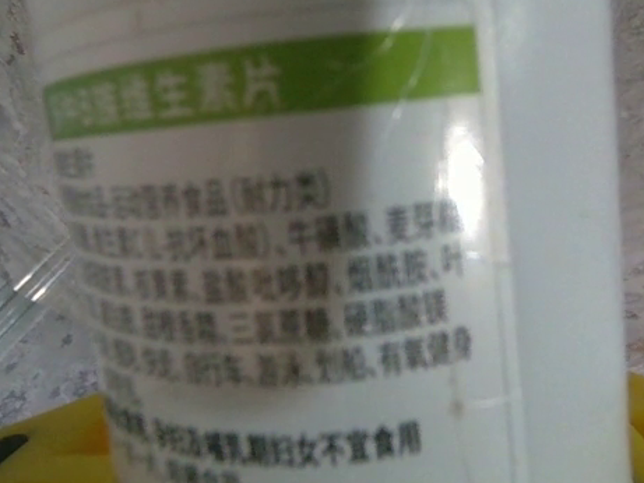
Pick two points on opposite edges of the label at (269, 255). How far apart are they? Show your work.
Real span ≈ 4.0 cm
Edges: (80, 269), (505, 238)
Span in pixels = sqrt((505 - 80)^2 + (269 - 238)^2) = 426 px
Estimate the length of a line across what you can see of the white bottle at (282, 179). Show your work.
Real span ≈ 5.3 cm
Edges: (64, 189), (615, 164)
Span in pixels = sqrt((615 - 64)^2 + (189 - 164)^2) = 552 px
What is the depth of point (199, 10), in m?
0.043
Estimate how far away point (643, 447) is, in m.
0.062
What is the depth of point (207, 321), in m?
0.046
